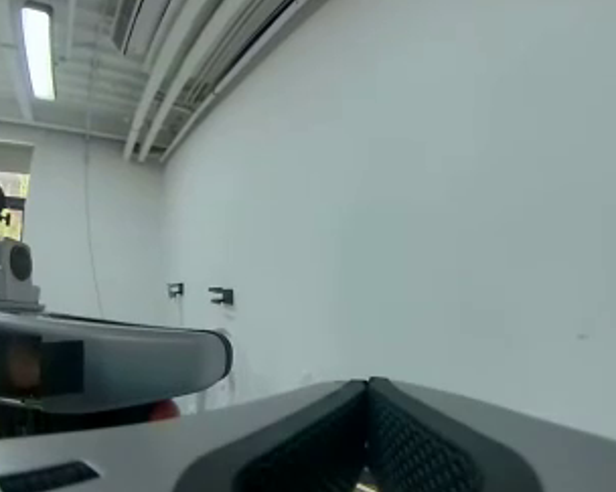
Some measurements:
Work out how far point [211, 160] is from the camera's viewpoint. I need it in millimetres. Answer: 2408 mm
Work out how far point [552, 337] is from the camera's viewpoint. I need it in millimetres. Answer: 527 mm
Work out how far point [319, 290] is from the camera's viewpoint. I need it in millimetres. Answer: 1210 mm
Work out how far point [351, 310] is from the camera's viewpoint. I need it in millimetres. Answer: 1058 mm
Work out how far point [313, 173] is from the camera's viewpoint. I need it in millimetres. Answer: 1284 mm
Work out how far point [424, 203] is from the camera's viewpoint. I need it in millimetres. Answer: 827 mm
